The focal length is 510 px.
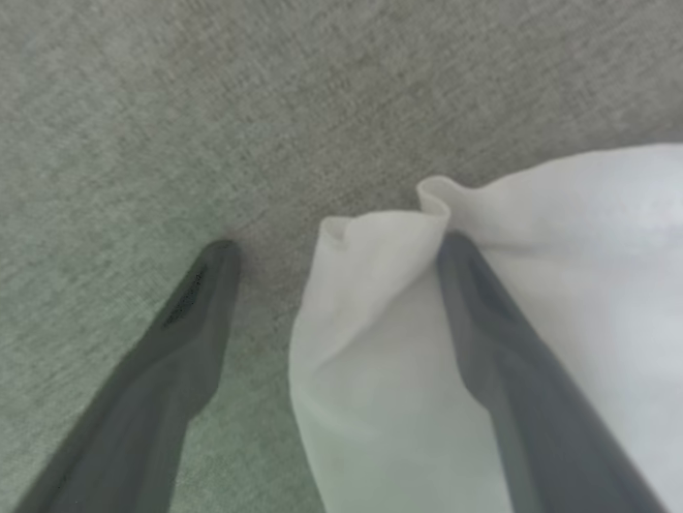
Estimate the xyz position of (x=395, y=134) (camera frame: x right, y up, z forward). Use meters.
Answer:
(0.012, 0.026, 0.105)

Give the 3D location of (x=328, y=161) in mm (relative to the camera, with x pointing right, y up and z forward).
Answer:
(-3, 20, 105)

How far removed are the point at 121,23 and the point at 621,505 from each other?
11.5 cm

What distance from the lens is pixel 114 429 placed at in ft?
0.224

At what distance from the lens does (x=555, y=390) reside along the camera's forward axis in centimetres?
7.0

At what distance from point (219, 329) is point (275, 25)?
6.1 cm

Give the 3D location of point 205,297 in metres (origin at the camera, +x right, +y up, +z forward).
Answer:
(-0.024, -0.007, 0.090)

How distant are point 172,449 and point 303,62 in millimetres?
75

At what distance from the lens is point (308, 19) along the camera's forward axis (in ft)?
0.326

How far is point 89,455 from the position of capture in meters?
0.065

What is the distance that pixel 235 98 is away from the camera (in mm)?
103

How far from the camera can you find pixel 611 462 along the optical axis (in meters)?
0.061

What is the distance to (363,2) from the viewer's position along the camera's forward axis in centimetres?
9.8

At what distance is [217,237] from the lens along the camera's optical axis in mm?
109

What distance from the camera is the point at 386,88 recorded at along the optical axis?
0.103 m

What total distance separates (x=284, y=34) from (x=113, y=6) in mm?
34

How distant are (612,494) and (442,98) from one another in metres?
0.076

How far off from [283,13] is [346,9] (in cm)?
1.3
